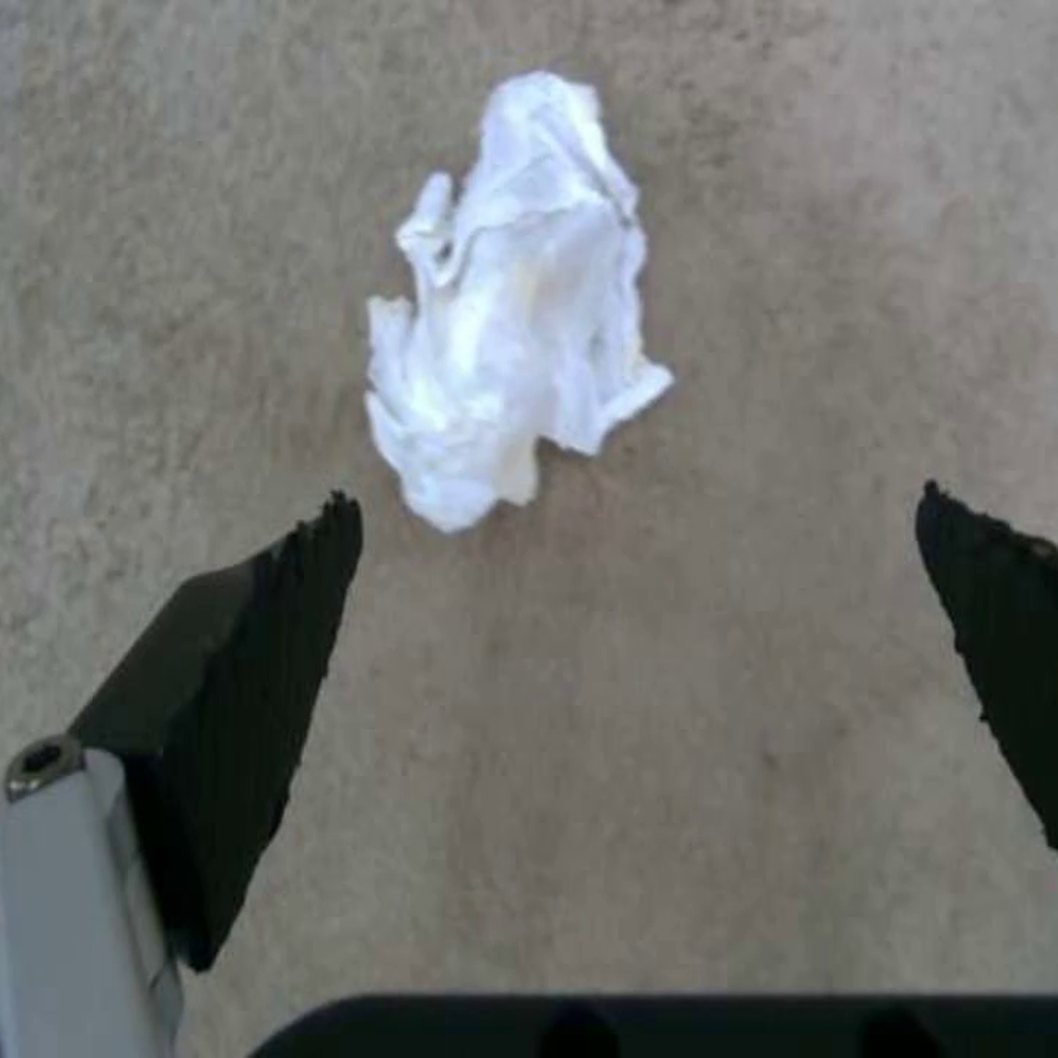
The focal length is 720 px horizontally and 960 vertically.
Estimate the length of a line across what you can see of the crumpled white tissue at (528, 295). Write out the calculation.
Real size: about 9.0 cm
Opposite edges: (368, 327), (639, 274)
Size in pixels = sqrt((639 - 368)^2 + (327 - 274)^2) = 276 px
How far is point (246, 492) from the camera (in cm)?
22.5
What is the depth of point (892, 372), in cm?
25.1
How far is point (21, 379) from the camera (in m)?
0.225
